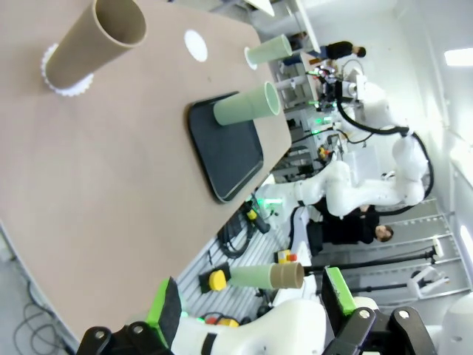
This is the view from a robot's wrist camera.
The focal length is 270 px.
If a background remover erased everything farther away than the nearer of the mint cup at (x=259, y=103) and the tan cup at (x=117, y=26), would the mint cup at (x=259, y=103) survive?
A. yes
B. no
B
A gripper sweeps horizontally across the image from the left edge to the right edge. Which does it pass first, the mint cup at (x=259, y=103) or the tan cup at (x=117, y=26)?
A. the tan cup
B. the mint cup
A
Of the mint cup at (x=259, y=103) and the tan cup at (x=117, y=26), is the tan cup at (x=117, y=26) the one that isn't nearer the camera?
A. no
B. yes
A
To crop away whatever lies beyond the tan cup at (x=117, y=26), on the side opposite the mint cup at (x=259, y=103), which edge of the image would you trim, right or left?
A. left
B. right
A
